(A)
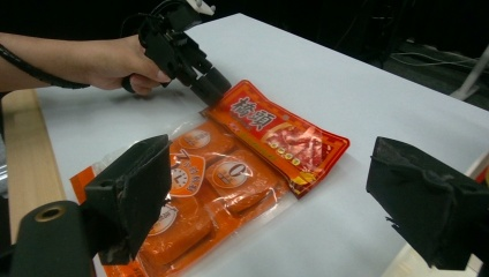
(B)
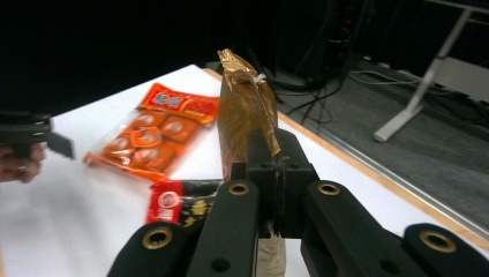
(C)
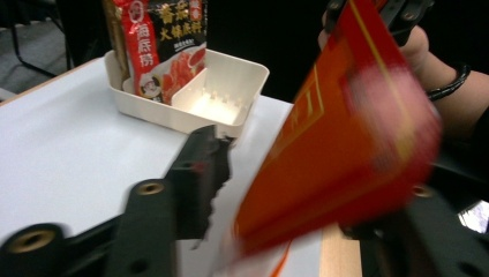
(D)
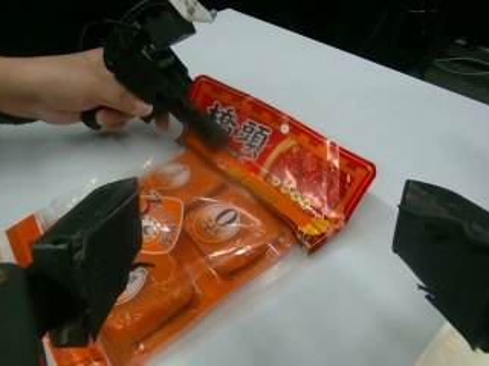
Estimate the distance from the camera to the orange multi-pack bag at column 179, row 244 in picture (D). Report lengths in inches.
approx. 9.6 in
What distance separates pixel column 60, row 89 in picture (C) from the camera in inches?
approx. 17.1 in
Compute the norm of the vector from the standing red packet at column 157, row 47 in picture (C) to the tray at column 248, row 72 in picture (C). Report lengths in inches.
approx. 6.1 in
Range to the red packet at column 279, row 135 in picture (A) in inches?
approx. 12.0 in
